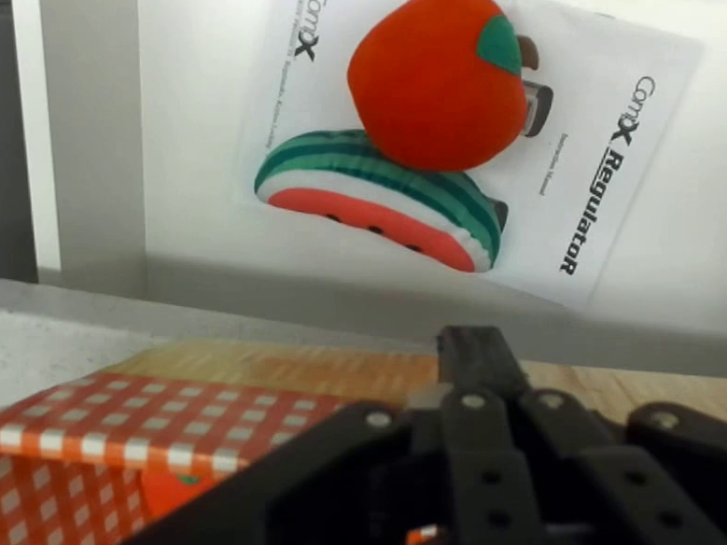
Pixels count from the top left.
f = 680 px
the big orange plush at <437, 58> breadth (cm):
7.3
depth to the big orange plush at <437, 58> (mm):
283
